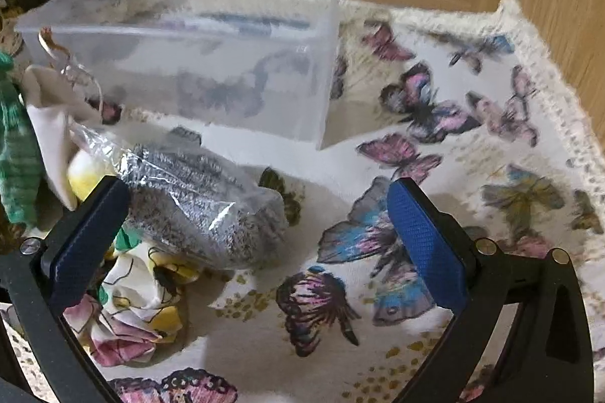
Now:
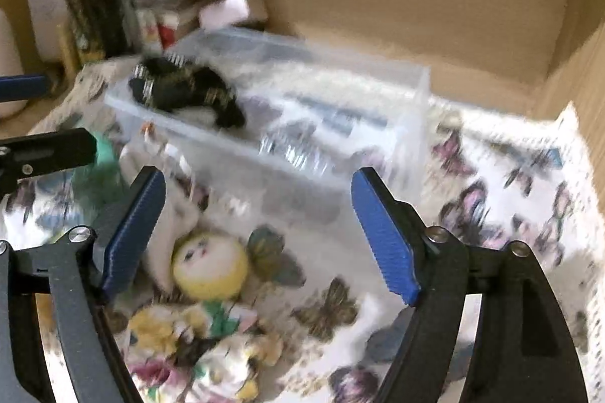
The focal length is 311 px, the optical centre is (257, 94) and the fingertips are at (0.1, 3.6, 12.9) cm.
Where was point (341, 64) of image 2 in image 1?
out of view
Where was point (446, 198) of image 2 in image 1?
[385, 81]
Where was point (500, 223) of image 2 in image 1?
[454, 101]
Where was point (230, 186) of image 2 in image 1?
[143, 98]
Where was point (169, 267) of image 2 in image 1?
[64, 176]
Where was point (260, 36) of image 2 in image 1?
out of view
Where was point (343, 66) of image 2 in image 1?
out of view
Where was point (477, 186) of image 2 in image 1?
[419, 69]
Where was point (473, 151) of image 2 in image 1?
[407, 37]
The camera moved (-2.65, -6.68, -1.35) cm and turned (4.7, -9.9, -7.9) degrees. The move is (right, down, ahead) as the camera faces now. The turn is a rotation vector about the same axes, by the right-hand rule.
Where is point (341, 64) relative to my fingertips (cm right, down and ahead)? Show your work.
In image 1: out of view, so can't triangulate
Estimated depth ≈ 31.8 cm
Right of the camera ≈ 8.8 cm
Down from the camera ≈ -3.2 cm
From the fingertips = (right, down, depth) - fingertips = (8.8, -3.2, 31.8) - (0.1, 3.6, 12.9) = (8.7, -6.8, 18.9) cm
Would closing now pinch that exact spot? no
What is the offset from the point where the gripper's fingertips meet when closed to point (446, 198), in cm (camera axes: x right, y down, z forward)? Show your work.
In image 1: (385, 81)
Lens distortion: too large to triangulate
Estimated depth ≈ 22.7 cm
Right of the camera ≈ 16.7 cm
Down from the camera ≈ 9.2 cm
From the fingertips = (right, down, depth) - fingertips = (16.7, 9.2, 22.7) - (0.1, 3.6, 12.9) = (16.6, 5.6, 9.8) cm
Would closing now pinch that exact spot? no
